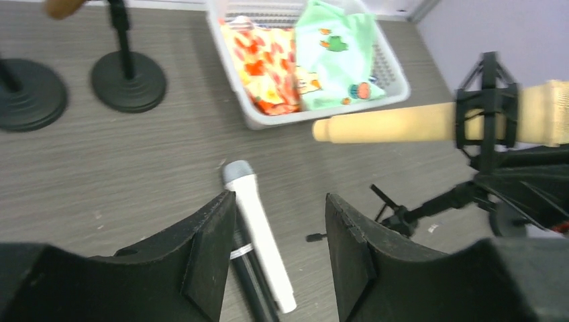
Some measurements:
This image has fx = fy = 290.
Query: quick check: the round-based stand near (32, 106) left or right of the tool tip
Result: left
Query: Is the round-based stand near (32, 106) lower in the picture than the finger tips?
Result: no
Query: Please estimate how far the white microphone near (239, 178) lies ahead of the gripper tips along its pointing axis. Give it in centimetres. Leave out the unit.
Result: 17.8
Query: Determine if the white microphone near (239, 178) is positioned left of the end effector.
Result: yes
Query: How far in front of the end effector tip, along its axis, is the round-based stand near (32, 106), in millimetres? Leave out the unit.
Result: 228
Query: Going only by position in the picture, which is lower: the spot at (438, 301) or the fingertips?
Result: the spot at (438, 301)
